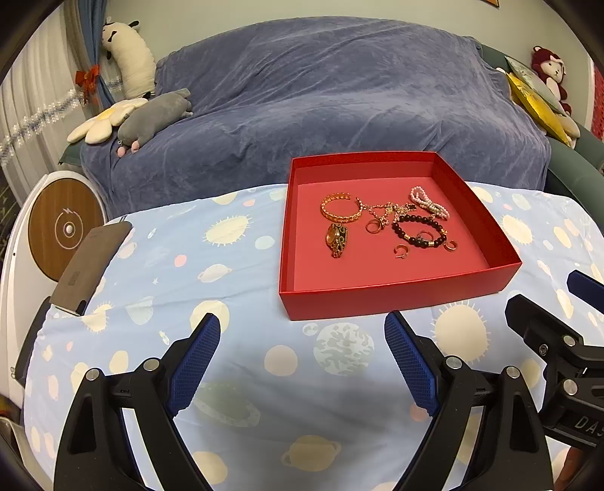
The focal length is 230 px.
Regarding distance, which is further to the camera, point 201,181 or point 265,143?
point 201,181

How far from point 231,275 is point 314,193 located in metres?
0.18

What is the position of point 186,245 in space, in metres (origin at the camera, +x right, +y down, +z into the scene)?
(-0.166, -0.012, 0.303)

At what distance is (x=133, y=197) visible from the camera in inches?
32.05

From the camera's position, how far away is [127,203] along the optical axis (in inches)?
32.77

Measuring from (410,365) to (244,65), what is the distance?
1.34m

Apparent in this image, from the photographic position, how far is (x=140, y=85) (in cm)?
97.7

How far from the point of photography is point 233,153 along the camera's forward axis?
0.73 m

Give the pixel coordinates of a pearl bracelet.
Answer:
[429, 202]

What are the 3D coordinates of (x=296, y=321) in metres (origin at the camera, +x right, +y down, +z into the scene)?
(-0.006, 0.063, 0.213)

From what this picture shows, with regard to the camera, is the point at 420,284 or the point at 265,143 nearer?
the point at 420,284

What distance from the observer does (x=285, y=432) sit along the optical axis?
0.473 feet

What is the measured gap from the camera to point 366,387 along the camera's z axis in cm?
16.3

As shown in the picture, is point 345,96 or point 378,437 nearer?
point 378,437

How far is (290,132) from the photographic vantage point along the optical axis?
68.5cm

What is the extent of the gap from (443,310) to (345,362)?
4.34 inches

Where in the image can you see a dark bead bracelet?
(417, 230)

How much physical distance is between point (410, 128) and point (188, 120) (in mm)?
945

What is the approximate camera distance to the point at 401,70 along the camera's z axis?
797 millimetres

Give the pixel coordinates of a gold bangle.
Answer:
(340,209)

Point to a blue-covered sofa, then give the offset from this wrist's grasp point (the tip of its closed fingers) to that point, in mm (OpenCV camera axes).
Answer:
(321, 94), offset (76, -705, 691)

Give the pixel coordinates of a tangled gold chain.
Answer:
[385,212]

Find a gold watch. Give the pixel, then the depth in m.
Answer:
[336,241], 0.257 m
